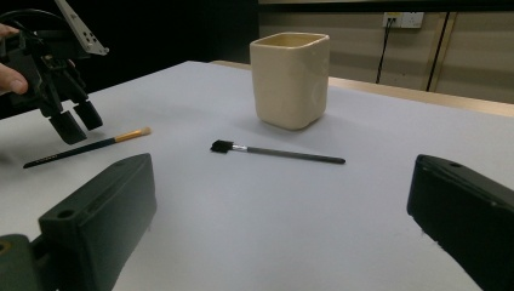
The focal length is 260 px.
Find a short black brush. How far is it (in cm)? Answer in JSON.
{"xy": [285, 155], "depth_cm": 30.9}
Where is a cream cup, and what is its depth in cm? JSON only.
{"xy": [291, 78], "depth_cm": 30.9}
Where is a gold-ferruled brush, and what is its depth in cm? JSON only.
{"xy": [91, 146], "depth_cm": 36.0}
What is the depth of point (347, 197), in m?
0.245
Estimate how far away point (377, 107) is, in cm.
39.2
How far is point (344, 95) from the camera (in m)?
0.439
